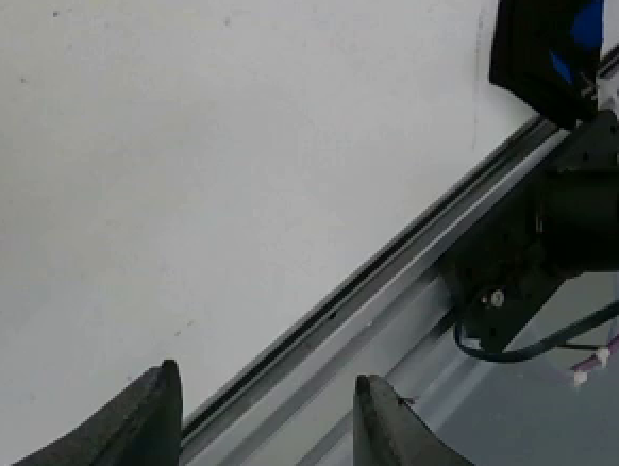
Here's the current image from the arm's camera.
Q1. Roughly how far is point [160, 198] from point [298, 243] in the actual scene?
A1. 7.7 cm

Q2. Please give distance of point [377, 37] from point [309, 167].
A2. 8.5 cm

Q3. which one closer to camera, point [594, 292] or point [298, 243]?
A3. point [298, 243]

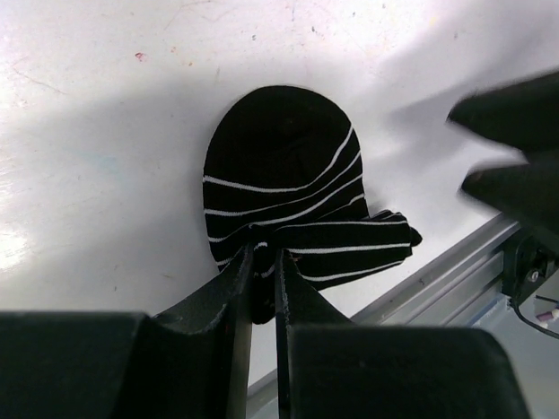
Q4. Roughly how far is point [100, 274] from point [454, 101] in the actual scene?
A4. 21.2 cm

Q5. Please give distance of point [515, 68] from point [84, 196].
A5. 27.5 cm

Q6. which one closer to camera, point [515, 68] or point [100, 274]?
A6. point [100, 274]

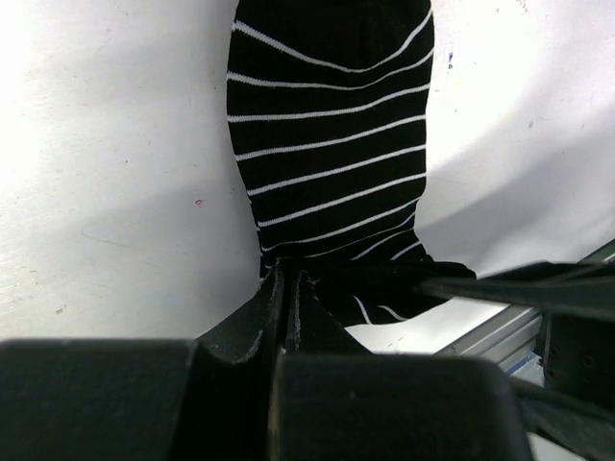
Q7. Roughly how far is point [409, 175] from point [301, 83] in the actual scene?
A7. 6.4 cm

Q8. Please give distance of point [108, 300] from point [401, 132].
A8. 12.5 cm

